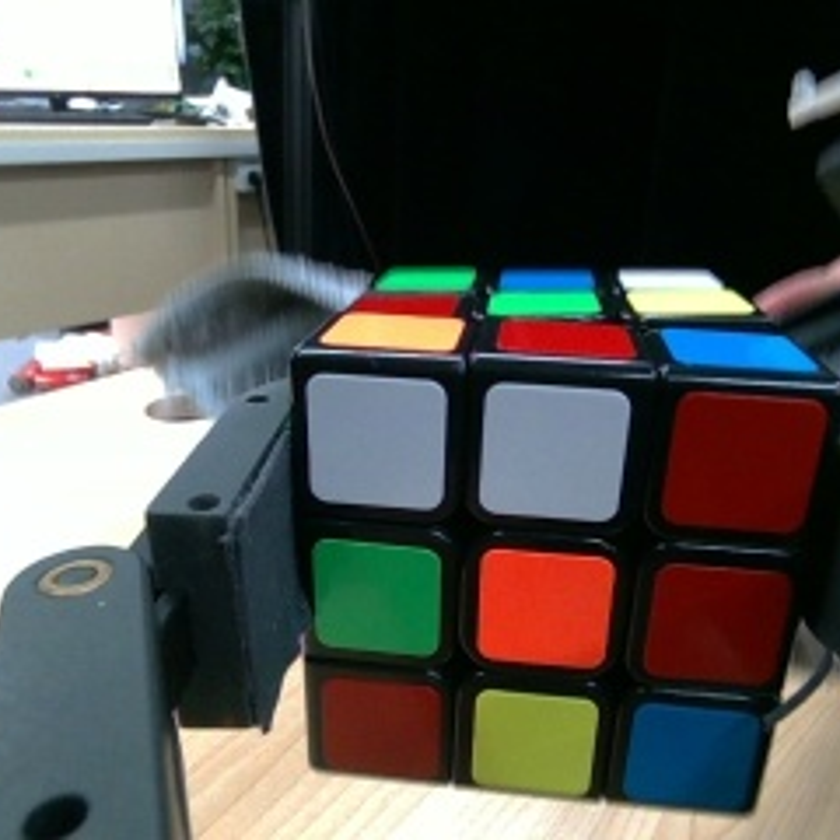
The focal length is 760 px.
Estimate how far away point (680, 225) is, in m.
1.25
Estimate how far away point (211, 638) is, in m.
0.07
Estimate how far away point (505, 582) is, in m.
0.09
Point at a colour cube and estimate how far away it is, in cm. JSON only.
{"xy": [565, 421], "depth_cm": 8.2}
